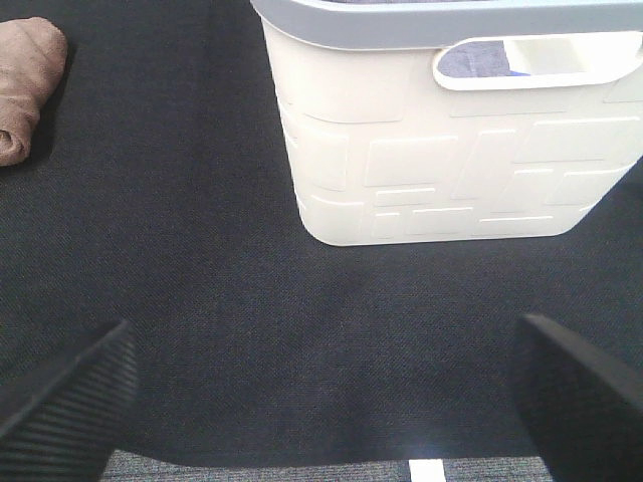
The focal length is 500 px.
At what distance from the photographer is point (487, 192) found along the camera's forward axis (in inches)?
13.22

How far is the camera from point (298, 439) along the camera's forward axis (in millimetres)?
315

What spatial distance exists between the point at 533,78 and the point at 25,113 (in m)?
0.398

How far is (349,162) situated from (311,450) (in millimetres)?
178

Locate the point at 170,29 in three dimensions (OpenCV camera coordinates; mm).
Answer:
(-158, -203, 529)

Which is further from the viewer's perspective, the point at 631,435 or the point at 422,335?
the point at 422,335

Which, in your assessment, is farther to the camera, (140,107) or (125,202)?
(140,107)

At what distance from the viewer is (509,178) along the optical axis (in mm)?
323

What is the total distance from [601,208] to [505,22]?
0.890 ft

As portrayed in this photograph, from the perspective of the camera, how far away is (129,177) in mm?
422

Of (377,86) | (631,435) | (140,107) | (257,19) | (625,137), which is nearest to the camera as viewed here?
(631,435)

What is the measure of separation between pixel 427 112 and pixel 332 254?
0.520ft

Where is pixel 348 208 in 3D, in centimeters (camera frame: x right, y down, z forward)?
(1.8, -1.1, 34.2)

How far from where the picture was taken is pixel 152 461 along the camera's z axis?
1.003ft

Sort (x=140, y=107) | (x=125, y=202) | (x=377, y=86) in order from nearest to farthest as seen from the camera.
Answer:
1. (x=377, y=86)
2. (x=125, y=202)
3. (x=140, y=107)

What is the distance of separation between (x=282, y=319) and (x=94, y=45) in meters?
0.354

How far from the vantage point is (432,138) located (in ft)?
0.917

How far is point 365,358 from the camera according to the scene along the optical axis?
34.4cm

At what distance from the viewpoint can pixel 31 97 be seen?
443mm

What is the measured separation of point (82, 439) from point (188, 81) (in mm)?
447

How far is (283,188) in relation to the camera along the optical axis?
1.383ft

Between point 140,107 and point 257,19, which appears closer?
point 140,107

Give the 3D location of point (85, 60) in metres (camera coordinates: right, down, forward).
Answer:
(-0.232, -0.160, 0.499)
